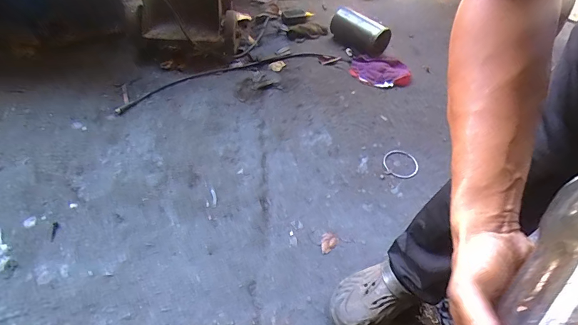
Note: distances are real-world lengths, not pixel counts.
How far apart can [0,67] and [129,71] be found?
42.9 centimetres

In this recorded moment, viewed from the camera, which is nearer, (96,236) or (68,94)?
(96,236)

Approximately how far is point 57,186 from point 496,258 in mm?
976

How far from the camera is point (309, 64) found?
4.282 feet

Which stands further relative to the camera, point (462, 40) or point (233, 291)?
point (233, 291)

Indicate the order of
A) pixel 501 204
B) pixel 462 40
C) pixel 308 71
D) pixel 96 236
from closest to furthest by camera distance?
pixel 501 204 → pixel 462 40 → pixel 96 236 → pixel 308 71

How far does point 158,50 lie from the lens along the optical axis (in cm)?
122.5

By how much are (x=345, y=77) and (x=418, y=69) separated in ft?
0.92

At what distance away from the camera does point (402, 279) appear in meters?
0.72

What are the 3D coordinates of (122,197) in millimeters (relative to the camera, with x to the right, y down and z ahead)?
(-411, 87, 896)

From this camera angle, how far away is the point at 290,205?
924mm

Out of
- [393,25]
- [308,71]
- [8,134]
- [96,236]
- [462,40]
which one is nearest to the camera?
[462,40]

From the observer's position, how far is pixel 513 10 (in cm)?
29.9

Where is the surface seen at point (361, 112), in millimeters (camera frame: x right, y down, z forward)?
(233, -159, 1161)

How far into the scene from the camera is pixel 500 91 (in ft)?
1.01

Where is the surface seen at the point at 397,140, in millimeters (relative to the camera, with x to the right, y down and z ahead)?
(328, -67, 1098)

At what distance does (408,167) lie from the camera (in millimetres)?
1036

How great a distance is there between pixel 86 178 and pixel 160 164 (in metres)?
0.18

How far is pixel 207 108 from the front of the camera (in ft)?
3.68

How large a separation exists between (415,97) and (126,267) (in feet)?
3.28

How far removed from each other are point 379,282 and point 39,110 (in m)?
1.04

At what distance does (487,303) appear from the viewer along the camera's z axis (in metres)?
0.24

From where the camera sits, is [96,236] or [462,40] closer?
[462,40]
